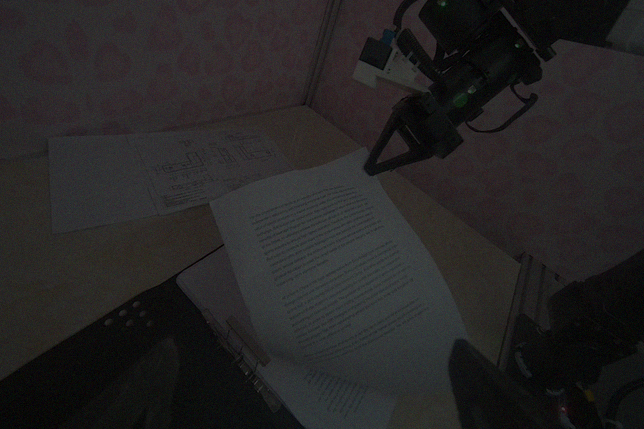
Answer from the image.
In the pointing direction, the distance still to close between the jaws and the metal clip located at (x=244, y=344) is 0.157 m.
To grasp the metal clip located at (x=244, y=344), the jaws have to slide left.
